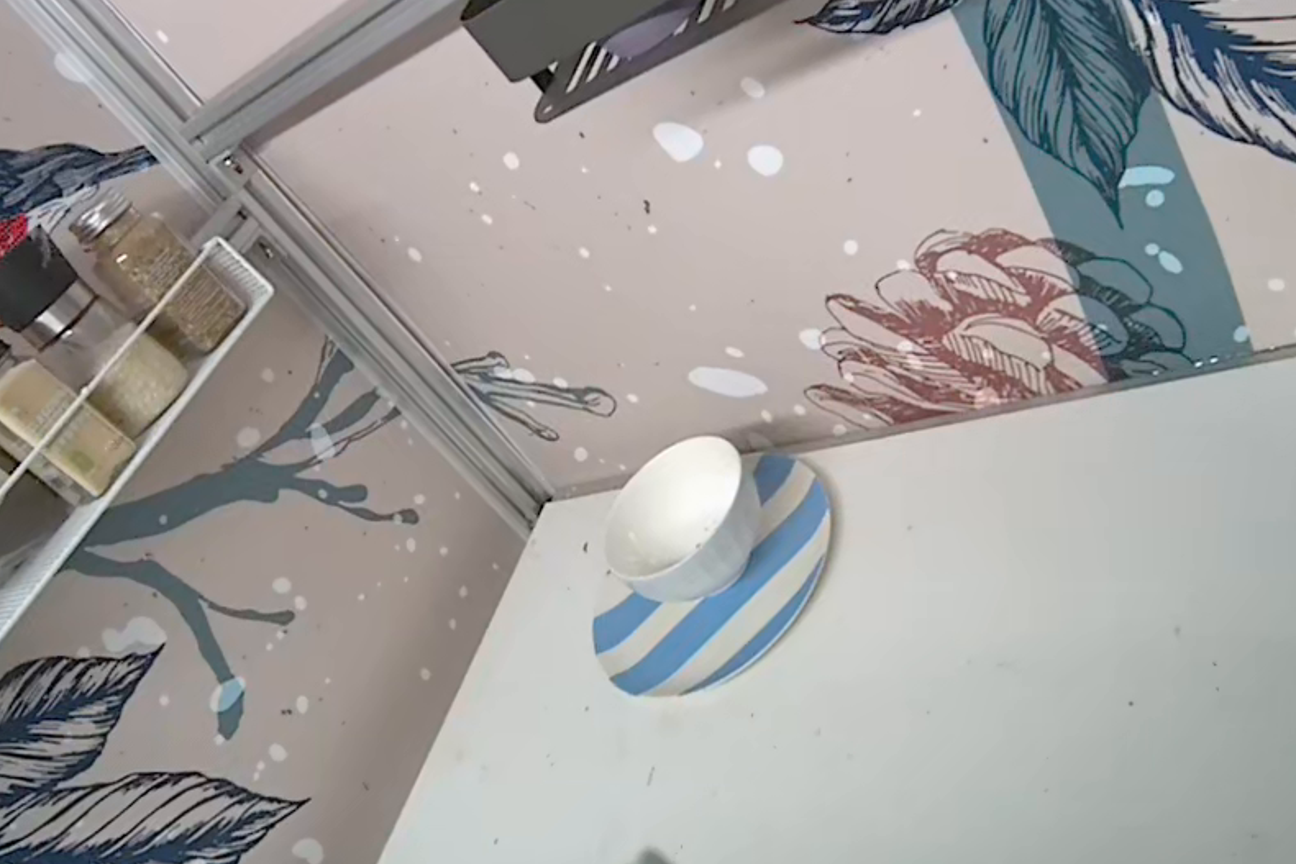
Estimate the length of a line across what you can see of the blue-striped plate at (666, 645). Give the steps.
Actual span ≈ 19.3 cm
Edges: (622, 690), (826, 491)
Span in the image = sqrt((826 - 622)^2 + (690 - 491)^2) = 285 px
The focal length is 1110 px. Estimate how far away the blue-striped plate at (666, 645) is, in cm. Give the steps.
Distance from the camera = focal length * actual span / span in the image = 1110 * 19.3 / 285 = 75.2 cm
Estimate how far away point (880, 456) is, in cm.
78.2
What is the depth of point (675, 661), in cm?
76.0
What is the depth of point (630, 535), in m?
0.799
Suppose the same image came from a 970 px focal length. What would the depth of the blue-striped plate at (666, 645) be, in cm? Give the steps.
Distance from the camera = focal length * actual span / span in the image = 970 * 19.3 / 285 = 65.7 cm
